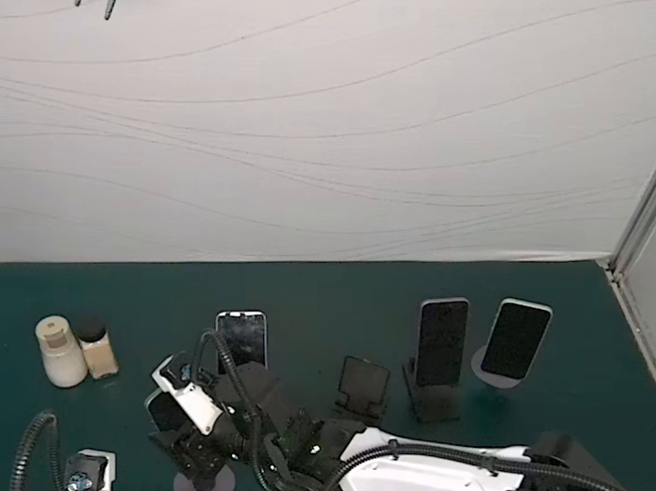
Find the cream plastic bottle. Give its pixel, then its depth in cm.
(65, 367), 105.3 cm
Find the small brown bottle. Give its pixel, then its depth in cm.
(96, 341), 101.5 cm
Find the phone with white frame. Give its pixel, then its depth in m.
(516, 337), 0.964 m
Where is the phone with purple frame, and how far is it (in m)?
(436, 315), 0.974 m
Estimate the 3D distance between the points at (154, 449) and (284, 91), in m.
0.554
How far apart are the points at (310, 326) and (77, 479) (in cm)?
46.7
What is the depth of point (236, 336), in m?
0.964
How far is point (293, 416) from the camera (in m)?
0.686
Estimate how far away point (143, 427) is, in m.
0.803
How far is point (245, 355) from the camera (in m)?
0.960
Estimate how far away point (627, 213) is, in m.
1.222
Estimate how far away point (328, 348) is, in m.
0.973
